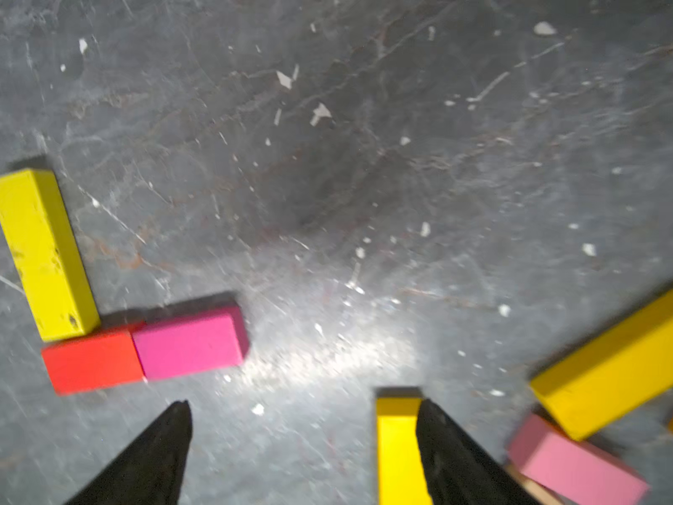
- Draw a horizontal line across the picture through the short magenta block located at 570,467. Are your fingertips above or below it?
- Above.
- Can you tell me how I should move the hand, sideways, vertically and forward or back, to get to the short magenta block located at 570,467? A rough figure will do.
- Right by 14 centimeters / down by 8 centimeters / forward by 3 centimeters.
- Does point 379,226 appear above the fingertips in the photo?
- Yes.
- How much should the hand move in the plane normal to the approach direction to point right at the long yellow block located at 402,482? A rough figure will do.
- Right by 5 centimeters / down by 9 centimeters.
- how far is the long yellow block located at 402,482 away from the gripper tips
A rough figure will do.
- 11 centimeters.
